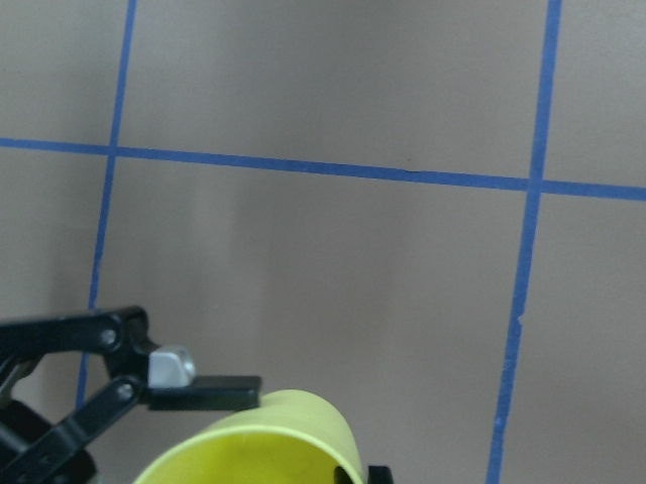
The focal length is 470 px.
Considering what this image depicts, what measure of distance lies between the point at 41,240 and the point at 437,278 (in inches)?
16.07

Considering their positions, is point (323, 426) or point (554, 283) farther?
point (554, 283)

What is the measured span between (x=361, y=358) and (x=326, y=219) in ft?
0.404

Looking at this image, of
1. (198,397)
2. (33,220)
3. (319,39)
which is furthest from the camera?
(33,220)

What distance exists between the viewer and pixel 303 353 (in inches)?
16.13

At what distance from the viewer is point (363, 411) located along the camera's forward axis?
1.289 feet

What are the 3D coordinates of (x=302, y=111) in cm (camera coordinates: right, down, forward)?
(-1.9, -11.6, 41.8)

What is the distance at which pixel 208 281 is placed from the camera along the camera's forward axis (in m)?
0.439

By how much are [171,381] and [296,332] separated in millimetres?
209

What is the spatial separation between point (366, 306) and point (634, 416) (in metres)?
0.211

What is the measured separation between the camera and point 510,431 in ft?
1.183

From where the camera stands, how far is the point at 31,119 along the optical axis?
1.660 ft

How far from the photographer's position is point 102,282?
0.471 metres

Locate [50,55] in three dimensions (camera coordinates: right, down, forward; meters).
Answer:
(-0.294, -0.200, 0.501)

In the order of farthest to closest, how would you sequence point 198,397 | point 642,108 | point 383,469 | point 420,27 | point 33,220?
point 33,220 → point 420,27 → point 642,108 → point 198,397 → point 383,469

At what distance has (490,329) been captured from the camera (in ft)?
1.204

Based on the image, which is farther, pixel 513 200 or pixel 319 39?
pixel 319 39

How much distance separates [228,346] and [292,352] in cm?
6.2

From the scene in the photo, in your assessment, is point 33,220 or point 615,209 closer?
point 615,209

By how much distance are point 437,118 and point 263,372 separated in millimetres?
267

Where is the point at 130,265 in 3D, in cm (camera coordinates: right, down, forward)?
(-19.2, 2.5, 46.3)

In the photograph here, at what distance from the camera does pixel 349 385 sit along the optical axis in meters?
0.397

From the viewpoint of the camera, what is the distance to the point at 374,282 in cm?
39.4
